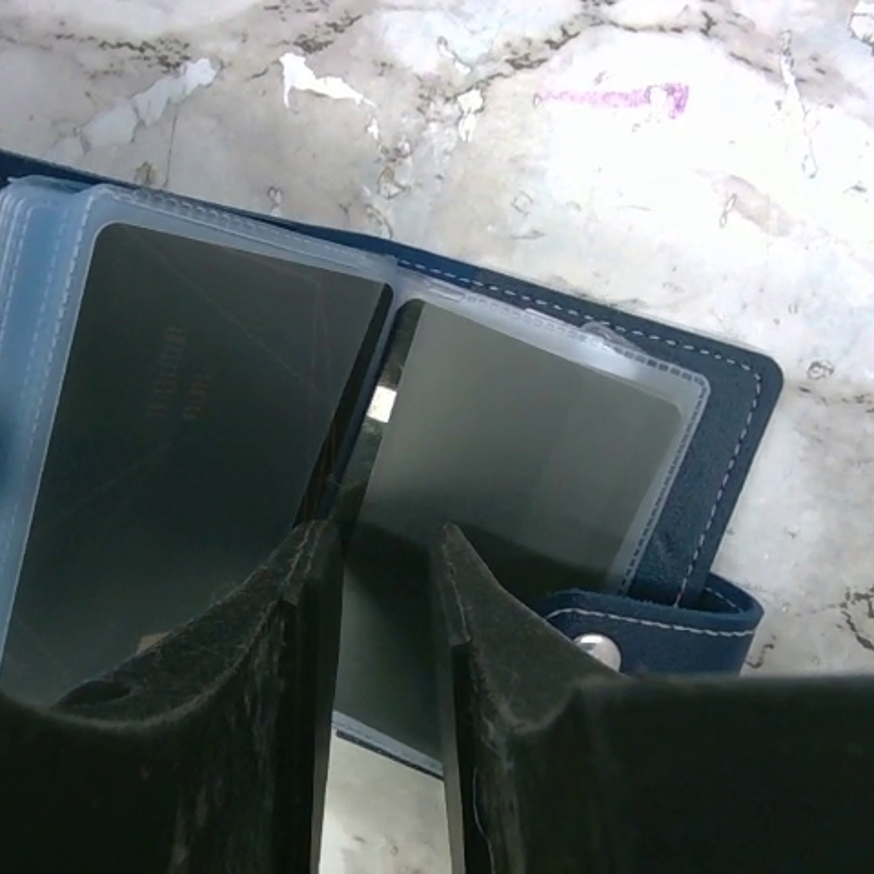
If the dark grey card at pixel x=226, y=335 and the wallet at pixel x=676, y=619 got mixed up and traded places, where would the wallet sit relative to the dark grey card at pixel x=226, y=335 afterward, right or left?
[a] left [b] right

a

Does nudging the dark grey card at pixel x=226, y=335 on its right side, as the camera sees it, move it closer or farther, relative to the wallet?
[a] farther [b] closer

a

